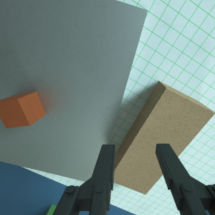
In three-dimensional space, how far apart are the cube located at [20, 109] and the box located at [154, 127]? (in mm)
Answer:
183
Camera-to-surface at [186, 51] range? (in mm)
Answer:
177
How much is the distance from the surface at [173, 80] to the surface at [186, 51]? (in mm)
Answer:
40
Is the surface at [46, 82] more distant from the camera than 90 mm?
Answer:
Yes
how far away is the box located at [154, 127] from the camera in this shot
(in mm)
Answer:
173
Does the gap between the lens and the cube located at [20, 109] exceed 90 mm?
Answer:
Yes
